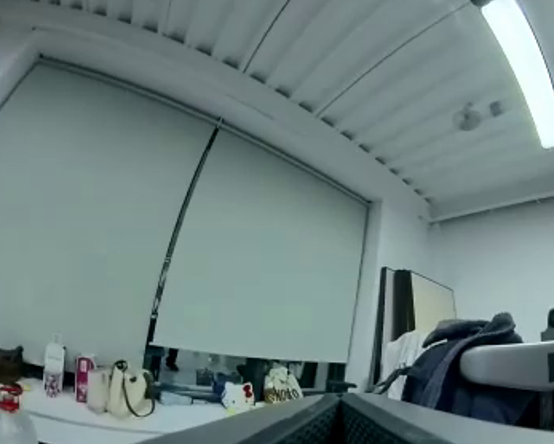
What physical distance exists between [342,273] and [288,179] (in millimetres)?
1069

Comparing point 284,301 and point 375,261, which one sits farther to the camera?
point 375,261

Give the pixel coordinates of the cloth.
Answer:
[433,379]

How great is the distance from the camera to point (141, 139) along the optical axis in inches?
73.69

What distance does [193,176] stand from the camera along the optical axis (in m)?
1.983

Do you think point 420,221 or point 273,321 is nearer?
point 273,321

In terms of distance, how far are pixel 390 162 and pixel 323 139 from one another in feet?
2.745

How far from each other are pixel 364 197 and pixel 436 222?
1.216m

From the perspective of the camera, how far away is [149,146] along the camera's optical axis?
74.28 inches

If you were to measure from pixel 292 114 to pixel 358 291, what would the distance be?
1.847 metres

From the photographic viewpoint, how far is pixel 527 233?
1763 millimetres

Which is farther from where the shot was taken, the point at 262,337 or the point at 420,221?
the point at 420,221

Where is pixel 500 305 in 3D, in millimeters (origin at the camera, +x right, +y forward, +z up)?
(2355, 1745, -796)

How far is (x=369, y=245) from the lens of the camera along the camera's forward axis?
248.0 centimetres

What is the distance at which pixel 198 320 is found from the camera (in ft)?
5.488

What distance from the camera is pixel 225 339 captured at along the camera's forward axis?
170.0cm

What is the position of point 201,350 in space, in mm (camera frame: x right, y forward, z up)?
(-584, 1606, -897)

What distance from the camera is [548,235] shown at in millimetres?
1548
